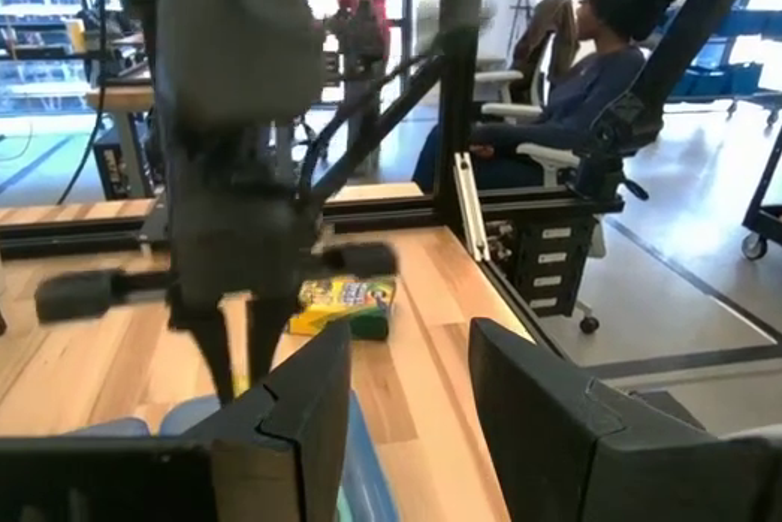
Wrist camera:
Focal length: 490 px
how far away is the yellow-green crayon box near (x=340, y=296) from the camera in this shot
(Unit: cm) 49.1 centimeters
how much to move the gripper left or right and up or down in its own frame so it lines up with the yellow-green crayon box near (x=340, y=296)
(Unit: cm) Left: 3.5 centimeters / down: 15.0 centimeters
